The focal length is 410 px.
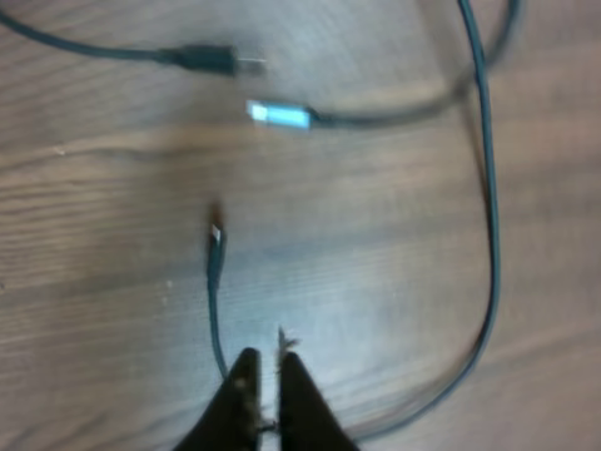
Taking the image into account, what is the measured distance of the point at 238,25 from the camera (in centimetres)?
18.8

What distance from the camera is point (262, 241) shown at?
0.730 feet

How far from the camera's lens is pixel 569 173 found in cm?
23.3

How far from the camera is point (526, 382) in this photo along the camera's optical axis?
276mm

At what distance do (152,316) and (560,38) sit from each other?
25.9 cm

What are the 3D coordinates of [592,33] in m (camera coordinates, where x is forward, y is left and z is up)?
(0.211, -0.145, 0.096)

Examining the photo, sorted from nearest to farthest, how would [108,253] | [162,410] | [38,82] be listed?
[38,82]
[108,253]
[162,410]

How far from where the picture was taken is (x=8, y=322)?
21.8 centimetres

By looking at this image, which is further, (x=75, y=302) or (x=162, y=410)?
(x=162, y=410)

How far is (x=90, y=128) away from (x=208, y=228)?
7.6 centimetres

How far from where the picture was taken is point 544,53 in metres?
0.211

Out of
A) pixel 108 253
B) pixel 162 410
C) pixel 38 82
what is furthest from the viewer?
pixel 162 410

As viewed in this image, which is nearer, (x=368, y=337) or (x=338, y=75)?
(x=338, y=75)

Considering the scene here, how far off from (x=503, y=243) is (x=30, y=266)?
26.5 cm

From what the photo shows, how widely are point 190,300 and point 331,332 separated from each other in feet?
0.280

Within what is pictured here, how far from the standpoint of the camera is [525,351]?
0.878ft

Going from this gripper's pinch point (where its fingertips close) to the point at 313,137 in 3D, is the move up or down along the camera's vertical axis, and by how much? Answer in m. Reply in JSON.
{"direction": "up", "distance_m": 0.079}

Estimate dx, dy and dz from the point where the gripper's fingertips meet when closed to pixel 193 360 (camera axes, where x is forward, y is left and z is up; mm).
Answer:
(145, 57, -47)

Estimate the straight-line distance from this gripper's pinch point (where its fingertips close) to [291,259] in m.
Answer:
0.134

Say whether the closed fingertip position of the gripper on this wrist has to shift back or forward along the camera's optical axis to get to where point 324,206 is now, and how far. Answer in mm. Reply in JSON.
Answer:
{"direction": "forward", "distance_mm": 126}

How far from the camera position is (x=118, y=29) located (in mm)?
181

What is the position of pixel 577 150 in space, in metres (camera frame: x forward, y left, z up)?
(0.229, -0.150, 0.040)

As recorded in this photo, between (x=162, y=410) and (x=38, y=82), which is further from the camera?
(x=162, y=410)

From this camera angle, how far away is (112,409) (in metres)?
0.244

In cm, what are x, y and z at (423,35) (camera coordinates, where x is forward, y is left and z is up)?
(20.0, -5.9, 9.2)

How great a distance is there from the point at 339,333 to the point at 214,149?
131 millimetres

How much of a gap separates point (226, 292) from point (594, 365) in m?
0.246
